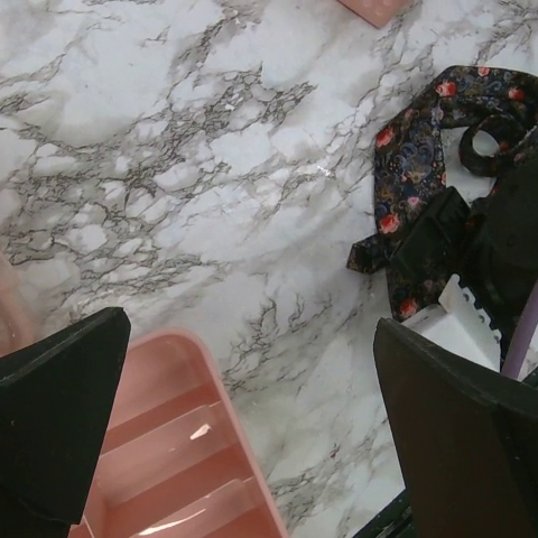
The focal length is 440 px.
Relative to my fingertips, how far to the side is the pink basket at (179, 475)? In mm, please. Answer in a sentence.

The lateral move that lines the hand up with the pink basket at (179, 475) is 60 mm to the left.

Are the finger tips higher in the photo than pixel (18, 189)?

No.

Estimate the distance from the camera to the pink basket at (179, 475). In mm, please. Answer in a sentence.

The pink basket at (179, 475) sits 361 mm from the camera.

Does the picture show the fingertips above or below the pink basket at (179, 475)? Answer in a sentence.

The fingertips appear above the pink basket at (179, 475) in the picture.

